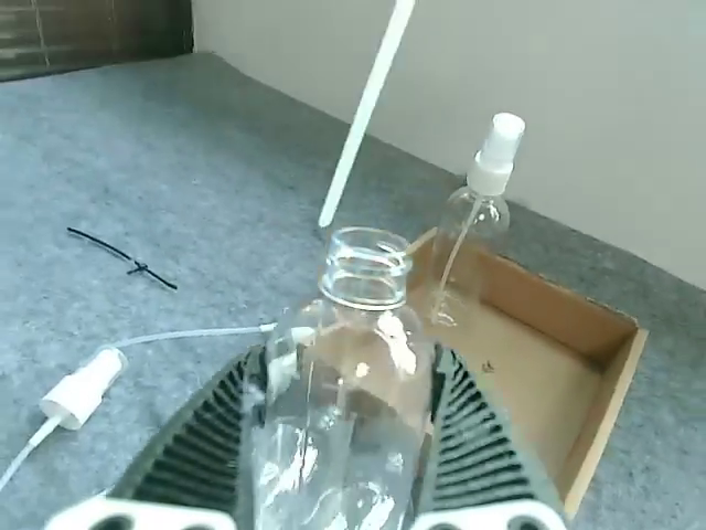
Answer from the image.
Operator: Am I right that the spot at pixel <192, 269> is closer to the camera than the spot at pixel <230, 77>, or not?
(a) No
(b) Yes
Robot: (b) Yes
Operator: The cardboard box at <535, 358> is how far from the camera?
(a) 33 cm
(b) 73 cm
Robot: (a) 33 cm
Operator: How far is the cardboard box at <535, 358> located from the spot at pixel <230, 77>?
(a) 26 cm
(b) 53 cm
Robot: (b) 53 cm
Operator: Kindly provide the distance between the spot at pixel <193, 21> and the spot at pixel <599, 314>.
(a) 137 cm
(b) 66 cm
Robot: (b) 66 cm
